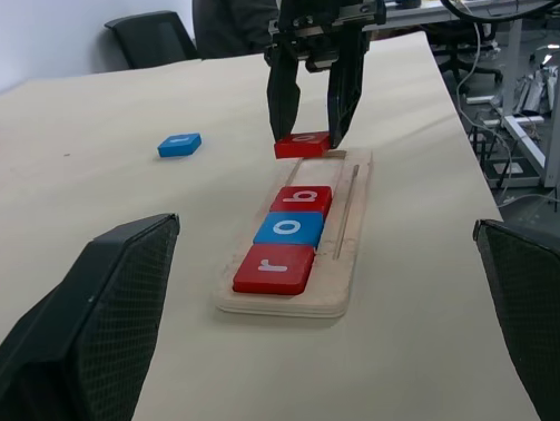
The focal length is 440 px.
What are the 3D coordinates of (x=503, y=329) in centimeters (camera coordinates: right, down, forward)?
(4.7, 2.5, 9.0)

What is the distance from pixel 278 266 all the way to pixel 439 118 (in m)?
0.228

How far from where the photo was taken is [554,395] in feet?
0.232

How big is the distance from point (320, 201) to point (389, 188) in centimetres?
5.1

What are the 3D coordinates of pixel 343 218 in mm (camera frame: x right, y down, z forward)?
(35, 5, 241)

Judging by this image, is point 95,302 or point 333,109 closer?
point 95,302

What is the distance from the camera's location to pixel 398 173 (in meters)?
0.286

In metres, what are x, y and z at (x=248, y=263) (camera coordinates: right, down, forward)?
(-0.015, 0.026, 0.210)

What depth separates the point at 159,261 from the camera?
9.0 centimetres

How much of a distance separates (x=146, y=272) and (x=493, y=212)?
8.30 inches

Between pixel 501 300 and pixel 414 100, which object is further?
pixel 414 100

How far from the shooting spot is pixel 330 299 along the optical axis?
0.611ft

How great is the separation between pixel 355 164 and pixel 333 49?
3.00 inches

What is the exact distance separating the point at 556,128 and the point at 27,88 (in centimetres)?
146.8

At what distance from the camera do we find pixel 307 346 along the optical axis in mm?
174

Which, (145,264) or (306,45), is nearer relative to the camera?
(145,264)

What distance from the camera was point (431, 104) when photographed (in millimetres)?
402

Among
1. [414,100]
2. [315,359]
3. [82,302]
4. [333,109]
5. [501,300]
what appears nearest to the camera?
[82,302]

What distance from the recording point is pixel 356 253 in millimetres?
220

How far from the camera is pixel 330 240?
225mm

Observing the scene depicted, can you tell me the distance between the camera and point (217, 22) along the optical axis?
104.8cm

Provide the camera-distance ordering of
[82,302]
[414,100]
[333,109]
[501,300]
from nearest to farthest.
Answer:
[82,302]
[501,300]
[333,109]
[414,100]

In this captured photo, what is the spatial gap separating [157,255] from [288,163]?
8.90 inches
